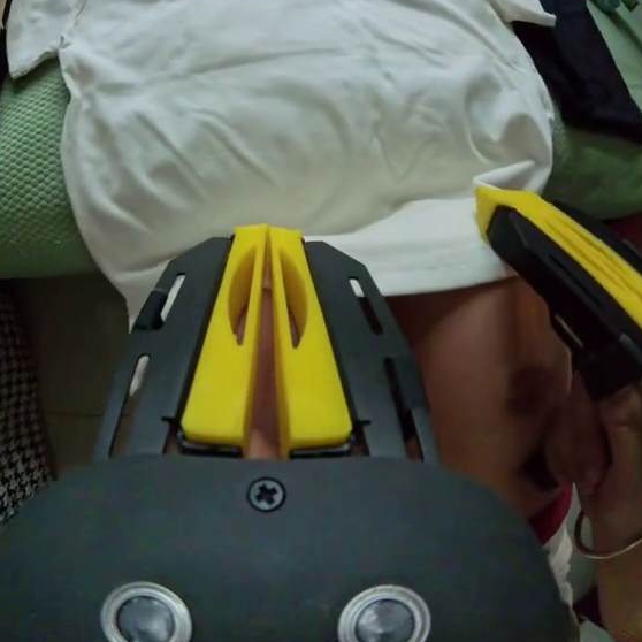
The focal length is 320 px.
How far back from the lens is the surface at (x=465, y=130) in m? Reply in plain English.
The depth is 0.235m.
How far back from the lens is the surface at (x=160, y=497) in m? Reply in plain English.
The depth is 0.050m.
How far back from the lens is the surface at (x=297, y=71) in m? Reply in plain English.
The depth is 0.203m.
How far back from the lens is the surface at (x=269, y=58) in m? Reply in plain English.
The depth is 0.199m.
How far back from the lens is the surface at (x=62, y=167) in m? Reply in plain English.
The depth is 0.178m.
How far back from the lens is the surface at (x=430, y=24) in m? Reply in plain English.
The depth is 0.228m.
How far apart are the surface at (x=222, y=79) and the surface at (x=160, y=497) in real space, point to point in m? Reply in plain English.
I'd say 0.267m.
